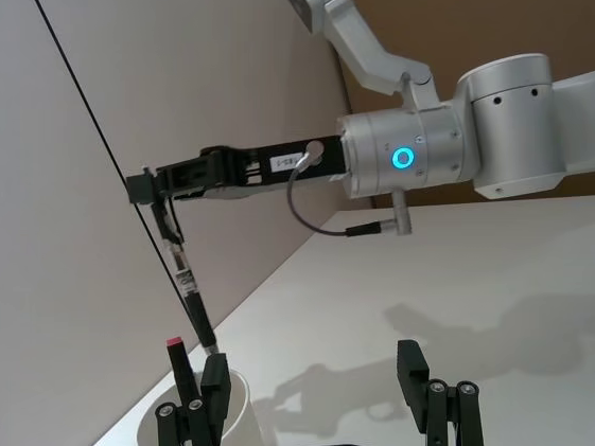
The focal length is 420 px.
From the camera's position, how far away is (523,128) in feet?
0.88

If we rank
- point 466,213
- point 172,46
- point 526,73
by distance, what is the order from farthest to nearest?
point 466,213 → point 172,46 → point 526,73

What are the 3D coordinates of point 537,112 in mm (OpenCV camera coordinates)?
(153, -71, 266)

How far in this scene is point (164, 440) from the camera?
140mm

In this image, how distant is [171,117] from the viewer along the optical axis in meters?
0.54

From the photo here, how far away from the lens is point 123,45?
1.594ft

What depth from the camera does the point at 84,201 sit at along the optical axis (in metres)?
0.44

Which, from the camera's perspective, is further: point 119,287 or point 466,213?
point 466,213

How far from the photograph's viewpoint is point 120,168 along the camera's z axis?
47.8cm

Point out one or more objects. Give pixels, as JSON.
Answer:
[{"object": "black pen", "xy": [188, 287]}]

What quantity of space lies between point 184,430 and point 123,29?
48.5cm

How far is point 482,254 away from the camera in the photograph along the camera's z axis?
1.948 ft

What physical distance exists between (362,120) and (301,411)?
0.945ft

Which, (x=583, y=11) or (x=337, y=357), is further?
(x=583, y=11)

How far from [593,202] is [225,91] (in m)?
0.60

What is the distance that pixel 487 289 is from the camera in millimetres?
517

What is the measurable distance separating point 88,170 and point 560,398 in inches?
19.74

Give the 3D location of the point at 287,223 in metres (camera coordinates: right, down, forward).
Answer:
(-0.017, 0.000, 0.732)
